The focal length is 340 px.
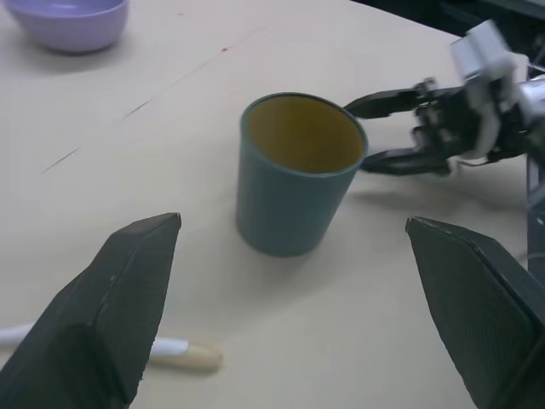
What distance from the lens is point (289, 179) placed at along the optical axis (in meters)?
0.204

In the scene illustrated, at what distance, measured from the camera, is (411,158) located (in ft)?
0.959

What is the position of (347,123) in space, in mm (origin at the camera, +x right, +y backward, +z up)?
(51, -231, 57)

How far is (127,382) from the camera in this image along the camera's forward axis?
0.220ft

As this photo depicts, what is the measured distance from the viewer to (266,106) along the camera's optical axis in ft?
0.765

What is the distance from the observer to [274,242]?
254mm

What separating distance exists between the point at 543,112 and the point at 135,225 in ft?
1.044

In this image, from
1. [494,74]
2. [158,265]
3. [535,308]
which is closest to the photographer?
[535,308]

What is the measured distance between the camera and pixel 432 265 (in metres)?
0.087

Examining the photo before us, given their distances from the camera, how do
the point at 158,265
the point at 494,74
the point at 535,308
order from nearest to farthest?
the point at 535,308 → the point at 158,265 → the point at 494,74

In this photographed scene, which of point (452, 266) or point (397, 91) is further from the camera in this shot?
point (397, 91)

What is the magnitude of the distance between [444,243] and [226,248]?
0.193m

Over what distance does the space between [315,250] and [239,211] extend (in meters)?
0.068

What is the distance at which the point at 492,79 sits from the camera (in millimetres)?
243

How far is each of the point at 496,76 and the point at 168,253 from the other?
0.267 metres

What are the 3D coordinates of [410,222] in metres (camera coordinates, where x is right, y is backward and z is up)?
(0.042, -0.103, -0.005)

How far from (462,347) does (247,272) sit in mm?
187

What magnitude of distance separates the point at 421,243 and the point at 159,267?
71 millimetres

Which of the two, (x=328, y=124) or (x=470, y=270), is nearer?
(x=470, y=270)

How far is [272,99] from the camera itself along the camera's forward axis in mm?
233

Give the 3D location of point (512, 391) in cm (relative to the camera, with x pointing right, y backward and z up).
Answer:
(4.5, -6.1, -3.5)

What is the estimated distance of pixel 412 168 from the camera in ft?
0.962

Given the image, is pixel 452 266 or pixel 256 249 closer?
pixel 452 266
